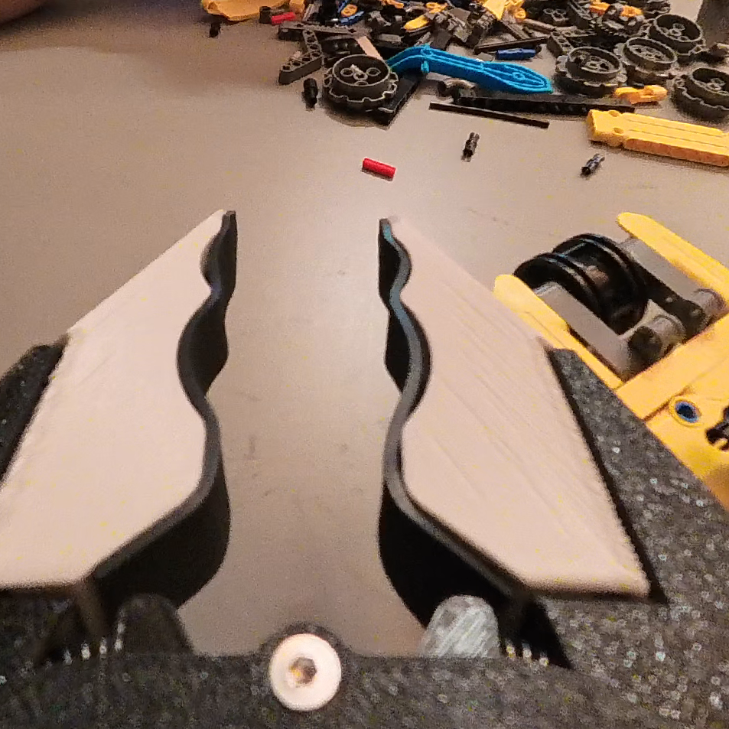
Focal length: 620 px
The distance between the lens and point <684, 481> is 80 millimeters.
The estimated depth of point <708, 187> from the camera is 318 millimeters.
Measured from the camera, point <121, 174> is 262 millimeters away.
